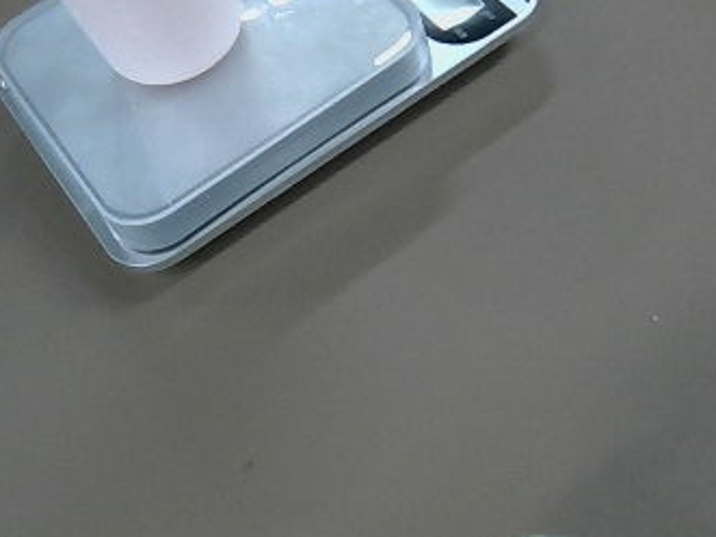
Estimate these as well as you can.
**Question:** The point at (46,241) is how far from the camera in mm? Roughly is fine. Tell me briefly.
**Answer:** Around 416 mm.

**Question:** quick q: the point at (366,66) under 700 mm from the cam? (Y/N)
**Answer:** Y

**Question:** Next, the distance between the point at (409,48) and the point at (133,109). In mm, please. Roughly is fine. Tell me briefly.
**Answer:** approx 110 mm

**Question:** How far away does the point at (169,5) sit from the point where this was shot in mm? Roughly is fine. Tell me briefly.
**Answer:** Roughly 355 mm.

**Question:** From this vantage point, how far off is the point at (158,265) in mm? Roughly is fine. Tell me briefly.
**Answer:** 374 mm or so.

